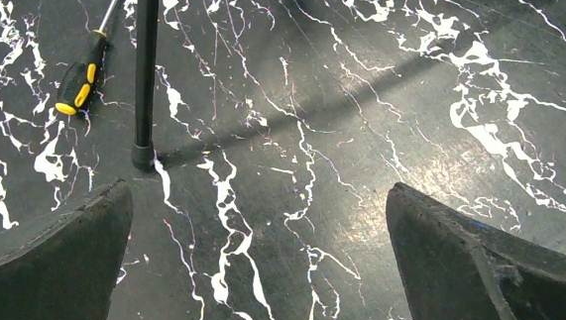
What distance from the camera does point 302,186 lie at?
32.4cm

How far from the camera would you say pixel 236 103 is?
1.170 feet

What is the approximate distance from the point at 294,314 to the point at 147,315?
10.9cm

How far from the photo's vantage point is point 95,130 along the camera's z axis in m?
0.373

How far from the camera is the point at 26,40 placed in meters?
0.424

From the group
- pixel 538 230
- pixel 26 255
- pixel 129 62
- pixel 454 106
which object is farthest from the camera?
pixel 129 62

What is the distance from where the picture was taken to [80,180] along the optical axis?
0.360 metres

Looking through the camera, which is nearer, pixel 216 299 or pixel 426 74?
pixel 216 299

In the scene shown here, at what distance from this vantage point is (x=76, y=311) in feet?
0.347

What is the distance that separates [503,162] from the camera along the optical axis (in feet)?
0.998

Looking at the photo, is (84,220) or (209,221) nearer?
(84,220)

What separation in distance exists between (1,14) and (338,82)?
14.87 inches

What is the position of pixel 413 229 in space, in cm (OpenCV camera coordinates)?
(3.8, 2.0, 12.6)

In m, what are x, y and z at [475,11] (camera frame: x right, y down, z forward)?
(0.155, -0.120, 0.345)

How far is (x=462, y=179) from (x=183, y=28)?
0.272 m

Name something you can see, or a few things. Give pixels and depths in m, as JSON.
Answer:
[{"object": "yellow-and-black screwdriver", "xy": [82, 77], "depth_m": 0.370}]

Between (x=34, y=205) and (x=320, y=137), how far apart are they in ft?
0.824

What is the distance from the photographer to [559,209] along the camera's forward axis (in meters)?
0.289
